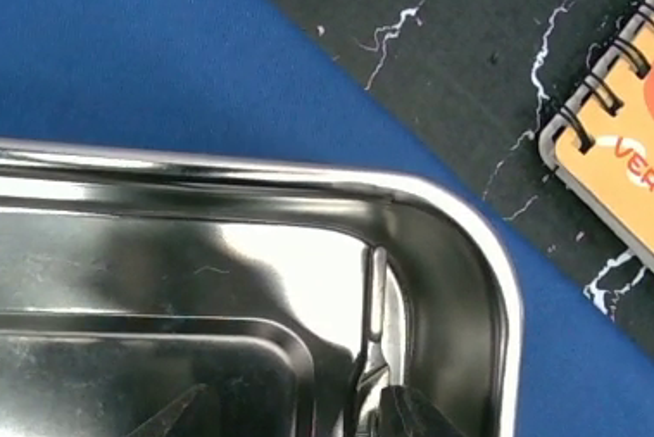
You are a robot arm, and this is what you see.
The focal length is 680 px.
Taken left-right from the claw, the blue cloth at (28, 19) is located 5.7cm to the left.
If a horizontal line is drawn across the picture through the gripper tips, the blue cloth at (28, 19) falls above it.
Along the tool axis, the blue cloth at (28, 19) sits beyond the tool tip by 6.3cm.
